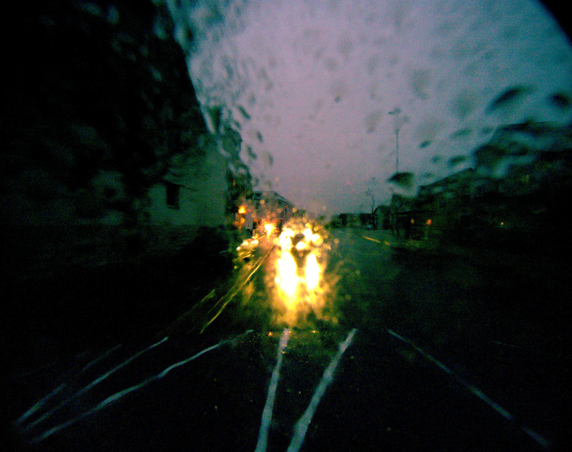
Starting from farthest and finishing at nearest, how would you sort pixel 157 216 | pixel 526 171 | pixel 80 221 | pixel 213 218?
pixel 526 171 → pixel 213 218 → pixel 157 216 → pixel 80 221

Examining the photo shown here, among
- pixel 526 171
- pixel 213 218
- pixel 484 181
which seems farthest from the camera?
pixel 484 181

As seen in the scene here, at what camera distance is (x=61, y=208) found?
5.11 meters

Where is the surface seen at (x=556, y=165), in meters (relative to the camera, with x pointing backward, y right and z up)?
(-18.68, 25.00, 5.84)

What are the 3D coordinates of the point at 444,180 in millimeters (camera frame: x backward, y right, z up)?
(-46317, 36335, 10968)

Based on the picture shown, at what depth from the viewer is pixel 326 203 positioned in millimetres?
21331

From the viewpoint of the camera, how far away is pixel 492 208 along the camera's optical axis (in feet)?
82.6

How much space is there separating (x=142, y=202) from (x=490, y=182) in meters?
35.9

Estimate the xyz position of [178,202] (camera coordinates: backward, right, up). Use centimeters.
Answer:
(-983, -531, 126)

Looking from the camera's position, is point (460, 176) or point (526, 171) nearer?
point (526, 171)

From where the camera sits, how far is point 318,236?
2136 centimetres

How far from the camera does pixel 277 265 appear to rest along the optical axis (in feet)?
27.5

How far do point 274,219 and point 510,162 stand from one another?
5319cm

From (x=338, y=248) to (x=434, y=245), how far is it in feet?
16.5

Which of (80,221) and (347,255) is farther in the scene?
(347,255)

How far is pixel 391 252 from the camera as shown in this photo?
10.9 m

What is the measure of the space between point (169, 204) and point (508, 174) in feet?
109

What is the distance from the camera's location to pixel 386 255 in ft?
32.9

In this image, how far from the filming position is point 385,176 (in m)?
12.6

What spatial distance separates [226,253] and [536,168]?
2960 cm

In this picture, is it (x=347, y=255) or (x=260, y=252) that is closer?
(x=347, y=255)

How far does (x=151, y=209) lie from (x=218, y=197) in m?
8.14

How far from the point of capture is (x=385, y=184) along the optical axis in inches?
505
